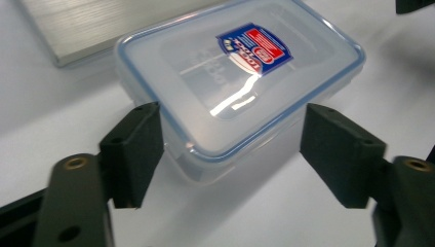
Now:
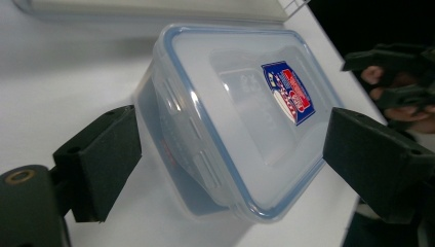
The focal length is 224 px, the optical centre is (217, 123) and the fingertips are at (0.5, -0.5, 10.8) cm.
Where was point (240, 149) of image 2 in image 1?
[186, 111]
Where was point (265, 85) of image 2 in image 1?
[218, 52]
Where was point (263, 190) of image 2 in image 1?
[213, 140]
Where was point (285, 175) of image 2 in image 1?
[241, 124]
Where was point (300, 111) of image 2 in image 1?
[266, 63]
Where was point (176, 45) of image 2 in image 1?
[129, 50]
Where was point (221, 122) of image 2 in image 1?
[166, 95]
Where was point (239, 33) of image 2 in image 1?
[193, 18]
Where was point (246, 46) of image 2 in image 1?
[200, 26]
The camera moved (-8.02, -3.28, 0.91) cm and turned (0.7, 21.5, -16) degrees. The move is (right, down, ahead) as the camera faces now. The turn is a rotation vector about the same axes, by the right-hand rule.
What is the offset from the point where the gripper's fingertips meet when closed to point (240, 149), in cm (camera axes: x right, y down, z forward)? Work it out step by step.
In image 1: (186, 111)
Lens distortion: small
Without the rotation = (186, 111) rotated by (-0.7, -21.5, 16) degrees = (97, 90)
Shift in x = 97 − 240 = -143 px
Pixels from centre = 97 − 217 = -120 px
Depth = (focal length × move right − pixels from centre × move ahead) / shift = (224 × (-8.02) − (-120) × 0.91) / (-143) = (-1796.48 − (-109.2)) / (-143) = -1687.28 / (-143) = 11.8 cm
Right of the camera = (x − centre x) × depth / focal length = (240 − 217) × 11.8 / 224 = 1.2 cm
Down from the camera = (y − centre y) × depth / focal length = (149 − 123) × 11.8 / 224 = 1.4 cm
Offset = (right, down, depth) − fingertips = (1.2, 1.4, 11.8) − (0.5, -0.5, 10.8) = (0.7, 1.9, 1.0) cm
Would the fingertips close on that exact spot? no
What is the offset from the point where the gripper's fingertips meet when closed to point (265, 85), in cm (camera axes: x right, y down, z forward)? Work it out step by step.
In image 1: (218, 52)
Lens distortion: small
Without the rotation = (218, 52) rotated by (-0.7, -21.5, 16) degrees = (152, 42)
Shift in x = 152 − 265 = -113 px
Pixels from centre = 152 − 217 = -65 px
Depth = (focal length × move right − pixels from centre × move ahead) / shift = (224 × (-8.02) − (-65) × 0.91) / (-113) = (-1796.48 − (-59.15)) / (-113) = -1737.33 / (-113) = 15.4 cm
Right of the camera = (x − centre x) × depth / focal length = (265 − 217) × 15.4 / 224 = 3.3 cm
Down from the camera = (y − centre y) × depth / focal length = (85 − 123) × 15.4 / 224 = -2.6 cm
Offset = (right, down, depth) − fingertips = (3.3, -2.6, 15.4) − (0.5, -0.5, 10.8) = (2.8, -2.1, 4.6) cm
Would the fingertips close on that exact spot? no
